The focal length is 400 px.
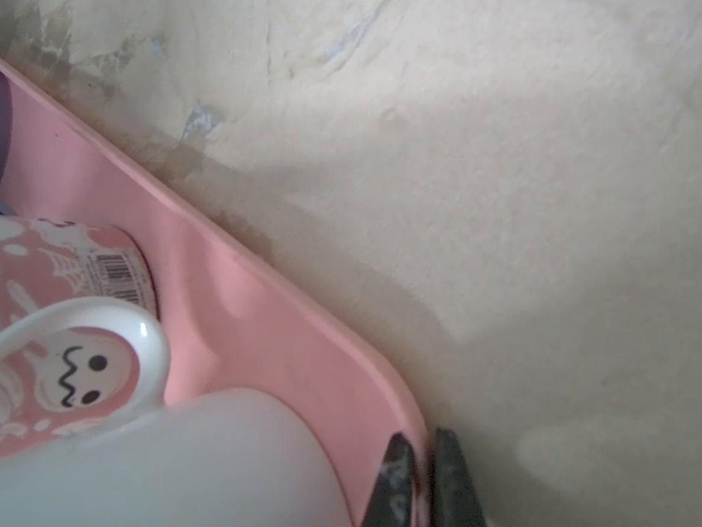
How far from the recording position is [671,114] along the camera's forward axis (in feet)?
0.24

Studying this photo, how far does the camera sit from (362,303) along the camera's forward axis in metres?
0.12

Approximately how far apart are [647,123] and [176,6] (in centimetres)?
18.3

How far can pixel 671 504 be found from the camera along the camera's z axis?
72 millimetres

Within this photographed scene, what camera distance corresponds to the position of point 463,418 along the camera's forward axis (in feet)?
0.32

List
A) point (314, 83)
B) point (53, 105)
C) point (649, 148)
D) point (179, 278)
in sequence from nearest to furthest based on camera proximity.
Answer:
point (649, 148) < point (314, 83) < point (179, 278) < point (53, 105)

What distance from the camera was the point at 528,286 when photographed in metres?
0.09

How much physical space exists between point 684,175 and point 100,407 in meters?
0.16

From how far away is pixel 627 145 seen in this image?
0.08 m

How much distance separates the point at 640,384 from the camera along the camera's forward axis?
0.07m

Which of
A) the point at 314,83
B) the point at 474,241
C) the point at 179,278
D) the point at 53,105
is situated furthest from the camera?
the point at 53,105

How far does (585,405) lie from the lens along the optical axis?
82 mm

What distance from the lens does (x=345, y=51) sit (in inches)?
4.85

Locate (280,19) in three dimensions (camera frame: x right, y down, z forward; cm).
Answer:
(-2.3, -7.9, 14.0)

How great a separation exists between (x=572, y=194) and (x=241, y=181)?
4.28 inches

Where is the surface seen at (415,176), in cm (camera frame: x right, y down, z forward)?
(1.8, -2.2, 10.7)

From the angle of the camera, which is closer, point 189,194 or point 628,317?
point 628,317

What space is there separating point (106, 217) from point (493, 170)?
0.542 ft

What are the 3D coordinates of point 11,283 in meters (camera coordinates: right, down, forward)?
(-0.095, 0.004, 0.136)

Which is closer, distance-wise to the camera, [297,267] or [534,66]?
[534,66]

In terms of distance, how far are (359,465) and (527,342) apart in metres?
0.05
